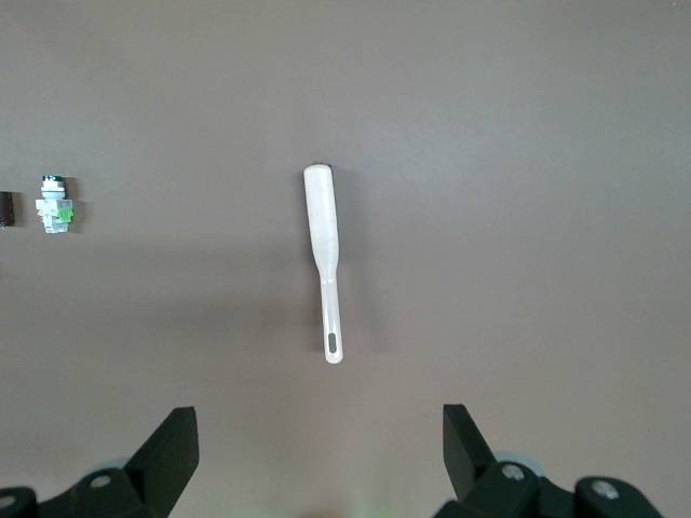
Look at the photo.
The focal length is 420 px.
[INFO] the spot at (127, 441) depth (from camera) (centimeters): 69.3
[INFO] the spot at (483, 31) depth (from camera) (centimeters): 58.3
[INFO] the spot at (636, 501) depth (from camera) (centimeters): 9.1
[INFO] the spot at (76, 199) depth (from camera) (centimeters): 63.0
